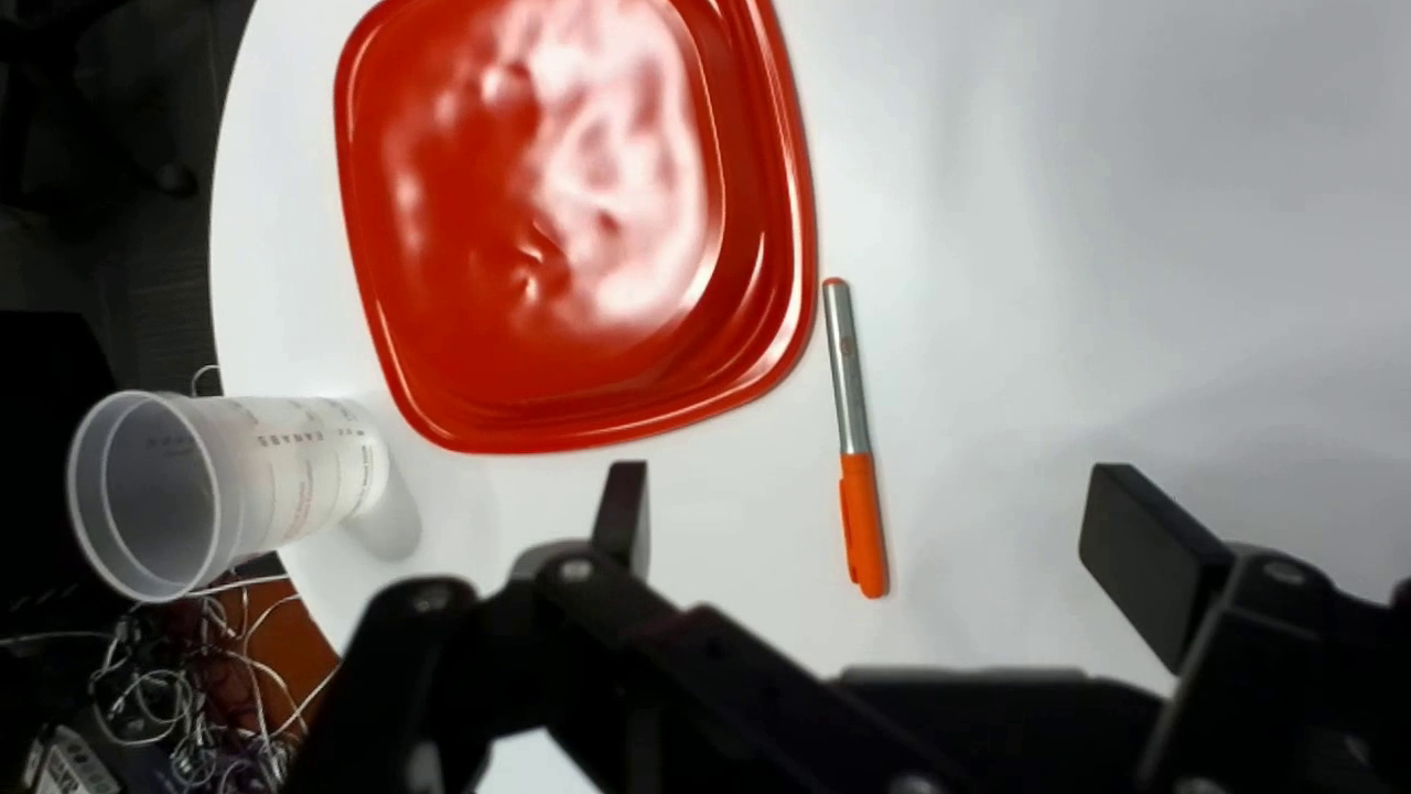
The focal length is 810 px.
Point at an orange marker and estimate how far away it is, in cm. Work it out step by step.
Position in the image: (860, 478)
Endpoints: (830, 278), (871, 598)
Apparent size = sqrt((871 - 830)^2 + (598 - 278)^2) = 323 px
Actual size ≈ 13.8 cm
Depth = focal length * actual size / apparent size = 810 * 13.8 / 323 = 34.6 cm
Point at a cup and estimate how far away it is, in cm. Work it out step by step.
Position in the image: (213, 478)
Endpoints: (224, 570), (231, 397)
Apparent size = sqrt((231 - 224)^2 + (570 - 397)^2) = 173 px
Actual size ≈ 7.6 cm
Depth = focal length * actual size / apparent size = 810 * 7.6 / 173 = 35.6 cm
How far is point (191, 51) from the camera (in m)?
1.438
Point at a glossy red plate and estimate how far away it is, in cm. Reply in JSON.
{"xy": [575, 158], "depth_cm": 36.1}
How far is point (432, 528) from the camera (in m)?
0.436
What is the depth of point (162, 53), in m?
1.466
